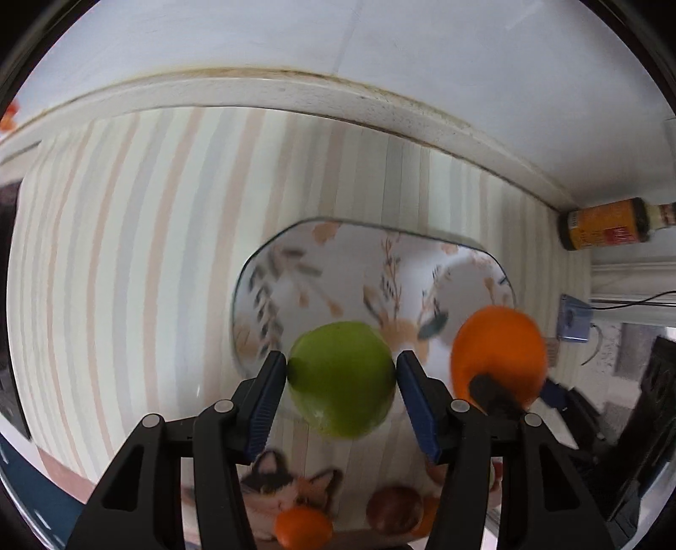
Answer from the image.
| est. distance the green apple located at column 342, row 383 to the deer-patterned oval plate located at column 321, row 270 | 11.8 centimeters. |
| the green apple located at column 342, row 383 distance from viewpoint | 10.1 centimeters. |
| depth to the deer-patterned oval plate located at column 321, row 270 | 20.6 centimeters. |
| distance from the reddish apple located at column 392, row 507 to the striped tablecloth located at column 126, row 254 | 35.6 centimeters. |
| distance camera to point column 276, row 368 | 10.0 centimeters. |
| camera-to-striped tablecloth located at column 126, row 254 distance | 17.3 centimeters. |
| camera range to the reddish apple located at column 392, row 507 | 19.2 centimeters. |
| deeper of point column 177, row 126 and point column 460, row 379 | Point column 177, row 126. |
